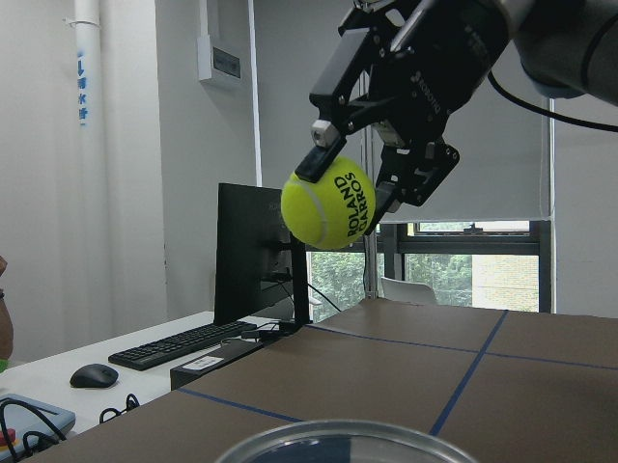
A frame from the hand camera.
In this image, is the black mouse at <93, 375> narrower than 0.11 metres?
yes

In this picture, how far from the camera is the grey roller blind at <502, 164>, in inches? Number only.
92

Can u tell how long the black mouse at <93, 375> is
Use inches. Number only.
4

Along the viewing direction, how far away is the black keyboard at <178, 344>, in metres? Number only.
1.26

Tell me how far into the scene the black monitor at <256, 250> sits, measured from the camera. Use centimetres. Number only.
112

